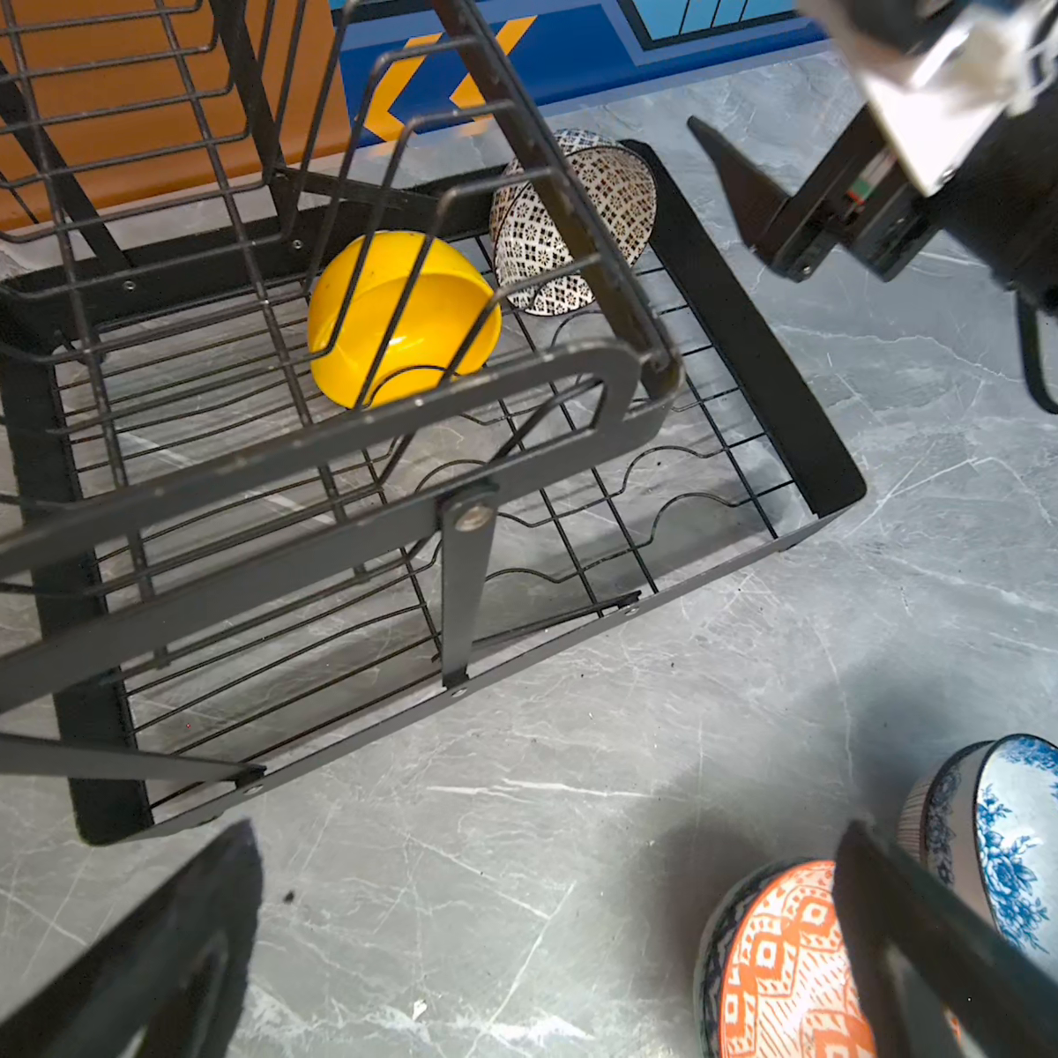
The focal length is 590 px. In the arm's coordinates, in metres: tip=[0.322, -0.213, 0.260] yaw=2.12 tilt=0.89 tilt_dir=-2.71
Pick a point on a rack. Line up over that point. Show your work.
Rack: pixel (282, 563)
Spot straight below the gripper: (482, 819)
Gap right in the picture ≈ -0.047 m
Gap up in the picture ≈ 0.045 m
Picture right, in the arm's axes = (cos(yaw), sin(yaw)) = (cos(2.12), sin(2.12)) = (-0.522, 0.853)
Picture up, in the arm's axes = (-sin(yaw), cos(yaw)) = (-0.853, -0.522)
Move = gap right × picture right + gap up × picture up = -0.047 × (-0.522, 0.853) + 0.045 × (-0.853, -0.522) = (-0.014, -0.064) m
New position = tip + move = (0.322, -0.213) + (-0.014, -0.064) = (0.308, -0.277) m
Length of the move = √((-0.014)² + (-0.064)²) = 0.066 m
Lined up before moving (within 0.02 m)? 0.066 ≥ 0.02, so no
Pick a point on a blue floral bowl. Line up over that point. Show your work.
Blue floral bowl: pixel (1010, 824)
Spot straight below the gripper: (482, 819)
Gap right in the picture ≈ 0.287 m
Gap up in the picture ≈ -0.006 m
Picture right, in the arm's axes = (cos(yaw), sin(yaw)) = (cos(2.12), sin(2.12)) = (-0.522, 0.853)
Picture up, in the arm's axes = (-sin(yaw), cos(yaw)) = (-0.853, -0.522)
Move = gap right × picture right + gap up × picture up = 0.287 × (-0.522, 0.853) + (-0.006) × (-0.853, -0.522) = (-0.145, 0.248) m
New position = tip + move = (0.322, -0.213) + (-0.145, 0.248) = (0.177, 0.035) m
Length of the move = √((-0.145)² + 0.248²) = 0.287 m
Lined up before moving (within 0.02 m)? 0.287 ≥ 0.02, so no
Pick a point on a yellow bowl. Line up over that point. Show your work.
Yellow bowl: pixel (452, 292)
Spot straight below the gripper: (482, 819)
Gap right in the picture ≈ -0.028 m
Gap up in the picture ≈ 0.251 m
Picture right, in the arm's axes = (cos(yaw), sin(yaw)) = (cos(2.12), sin(2.12)) = (-0.522, 0.853)
Picture up, in the arm's axes = (-sin(yaw), cos(yaw)) = (-0.853, -0.522)
Move = gap right × picture right + gap up × picture up = -0.028 × (-0.522, 0.853) + 0.251 × (-0.853, -0.522) = (-0.199, -0.155) m
New position = tip + move = (0.322, -0.213) + (-0.199, -0.155) = (0.123, -0.368) m
Length of the move = √((-0.199)² + (-0.155)²) = 0.252 m
Lined up before moving (within 0.02 m)? 0.252 ≥ 0.02, so no
